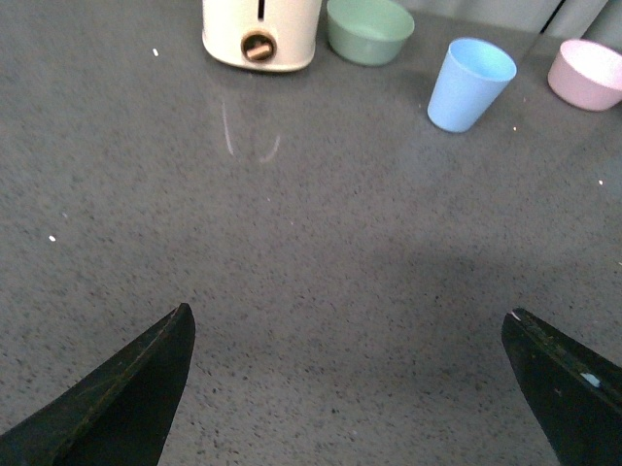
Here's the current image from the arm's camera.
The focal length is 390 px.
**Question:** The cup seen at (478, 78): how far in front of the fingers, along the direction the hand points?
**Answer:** The cup seen at (478, 78) is 35.0 cm ahead.

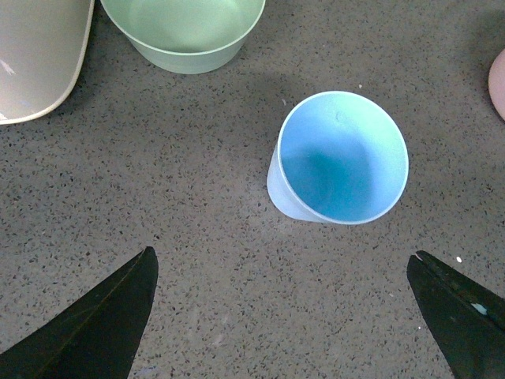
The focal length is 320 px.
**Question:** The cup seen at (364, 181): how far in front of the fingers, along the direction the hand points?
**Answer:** The cup seen at (364, 181) is 10.5 cm ahead.

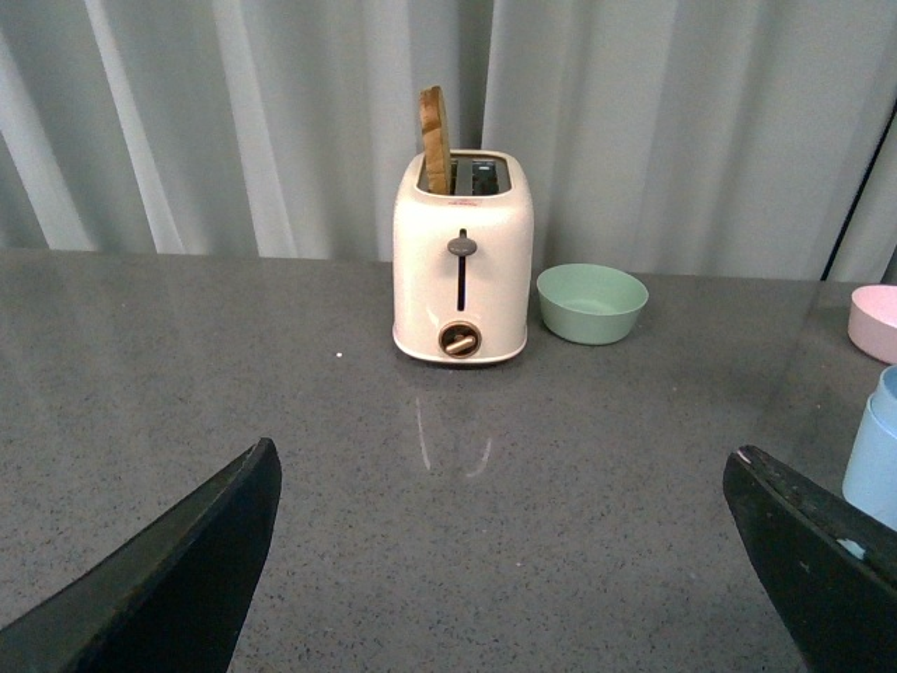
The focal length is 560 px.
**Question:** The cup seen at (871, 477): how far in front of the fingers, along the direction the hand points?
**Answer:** The cup seen at (871, 477) is 20.9 cm ahead.

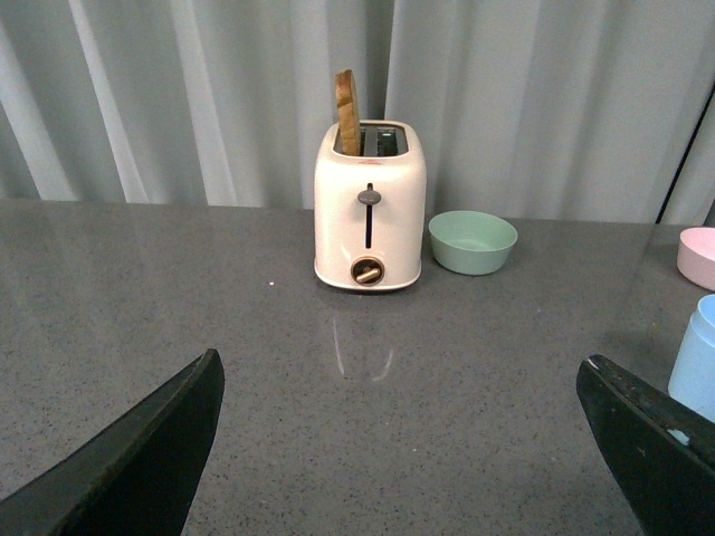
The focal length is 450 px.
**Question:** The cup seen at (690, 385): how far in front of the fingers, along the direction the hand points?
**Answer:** The cup seen at (690, 385) is 21.0 cm ahead.

